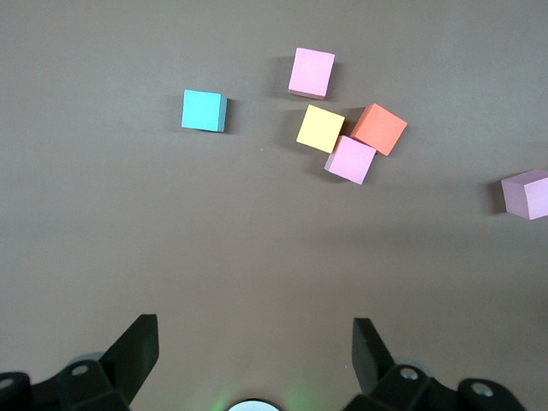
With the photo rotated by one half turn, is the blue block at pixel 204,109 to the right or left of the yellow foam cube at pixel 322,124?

Right

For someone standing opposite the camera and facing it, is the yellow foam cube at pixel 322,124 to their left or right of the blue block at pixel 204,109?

Left

